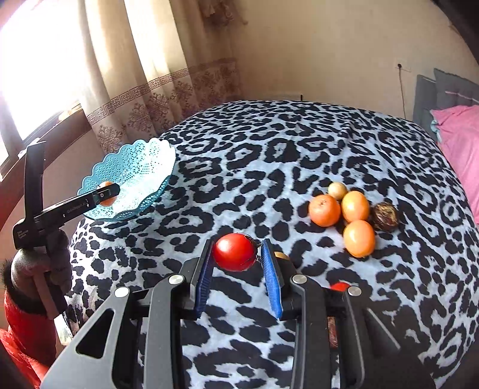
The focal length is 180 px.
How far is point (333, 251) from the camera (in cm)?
18.4
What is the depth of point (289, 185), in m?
0.268
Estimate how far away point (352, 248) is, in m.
0.165
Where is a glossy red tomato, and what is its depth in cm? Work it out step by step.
Position in the image: (235, 251)
Opposite edges: (234, 232), (234, 271)
Size in pixels = 271 - 232 = 39 px
Real size ≈ 2.5 cm
Distance = focal length × real size / size in pixels = 180 × 2.5 / 39 = 11.5 cm
